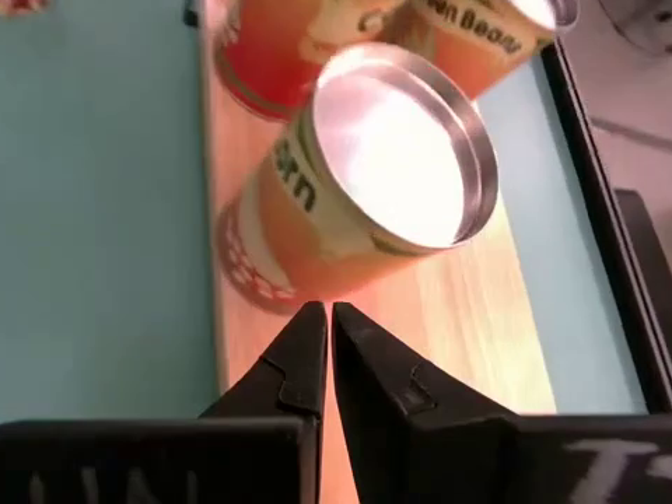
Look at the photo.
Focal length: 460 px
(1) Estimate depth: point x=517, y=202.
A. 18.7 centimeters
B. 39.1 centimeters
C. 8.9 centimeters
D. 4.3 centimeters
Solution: B
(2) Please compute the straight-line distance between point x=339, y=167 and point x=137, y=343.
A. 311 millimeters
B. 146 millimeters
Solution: B
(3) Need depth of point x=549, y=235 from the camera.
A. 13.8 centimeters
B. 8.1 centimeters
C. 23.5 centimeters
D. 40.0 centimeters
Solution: D
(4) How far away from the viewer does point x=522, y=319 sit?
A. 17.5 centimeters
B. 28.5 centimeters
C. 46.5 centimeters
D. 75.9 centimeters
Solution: B
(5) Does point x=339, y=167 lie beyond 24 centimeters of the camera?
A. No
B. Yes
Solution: A
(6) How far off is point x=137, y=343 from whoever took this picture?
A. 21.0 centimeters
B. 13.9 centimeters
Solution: A
